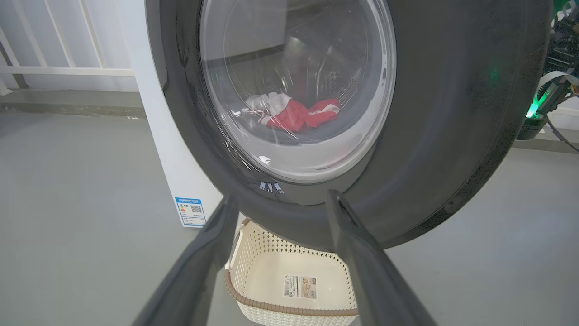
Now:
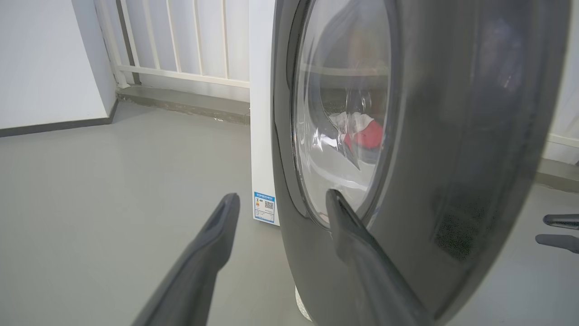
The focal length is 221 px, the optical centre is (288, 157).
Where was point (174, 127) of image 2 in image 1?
[77, 135]
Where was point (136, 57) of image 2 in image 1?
[12, 56]
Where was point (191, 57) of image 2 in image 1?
[84, 47]
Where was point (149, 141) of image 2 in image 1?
[44, 156]
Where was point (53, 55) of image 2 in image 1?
out of view
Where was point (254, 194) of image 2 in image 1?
[176, 199]
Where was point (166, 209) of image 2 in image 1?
[72, 237]
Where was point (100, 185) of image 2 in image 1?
out of view
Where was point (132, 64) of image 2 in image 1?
[9, 64]
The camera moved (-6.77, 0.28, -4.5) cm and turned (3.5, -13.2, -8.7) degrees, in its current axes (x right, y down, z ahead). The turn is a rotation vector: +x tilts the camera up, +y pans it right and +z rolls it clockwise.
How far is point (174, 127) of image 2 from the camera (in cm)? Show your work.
In image 1: (77, 135)
Lens distortion: too large to triangulate
Estimated depth ≈ 125.1 cm
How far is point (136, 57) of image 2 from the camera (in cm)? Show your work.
In image 1: (12, 56)
Lens distortion: too large to triangulate
Estimated depth ≈ 136.7 cm
